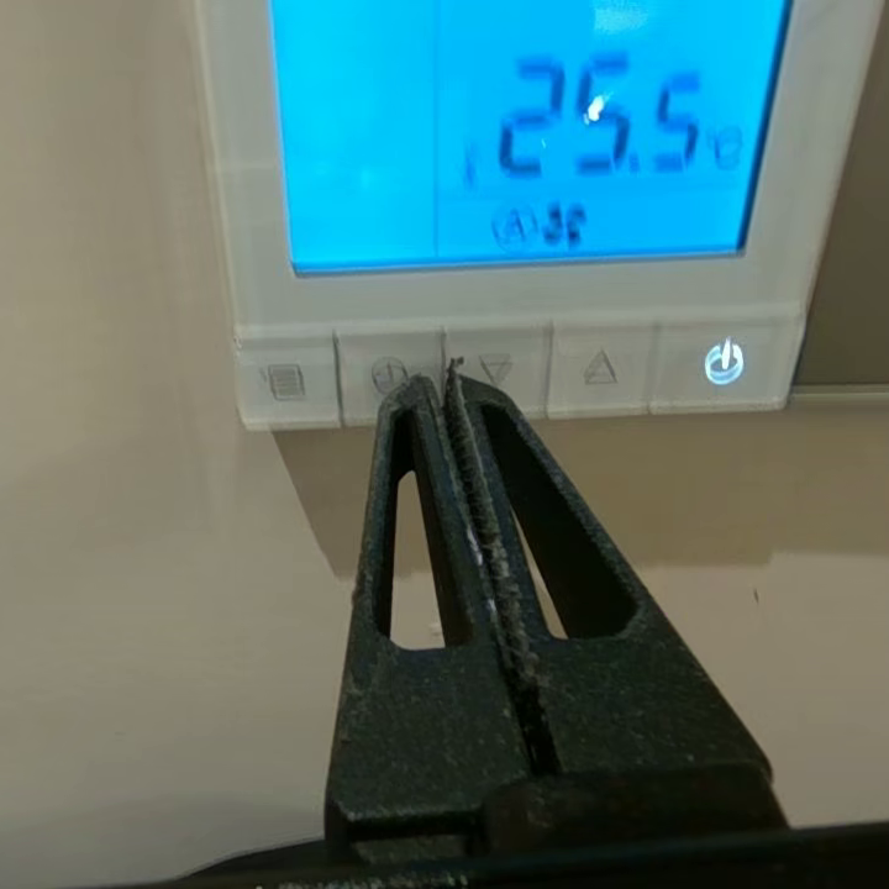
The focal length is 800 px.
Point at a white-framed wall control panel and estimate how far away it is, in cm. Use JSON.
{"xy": [527, 289], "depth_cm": 11.1}
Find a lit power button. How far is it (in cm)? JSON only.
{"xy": [722, 362], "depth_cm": 11.5}
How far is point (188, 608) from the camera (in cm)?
16.1
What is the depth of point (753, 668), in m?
0.168
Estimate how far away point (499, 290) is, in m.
0.111
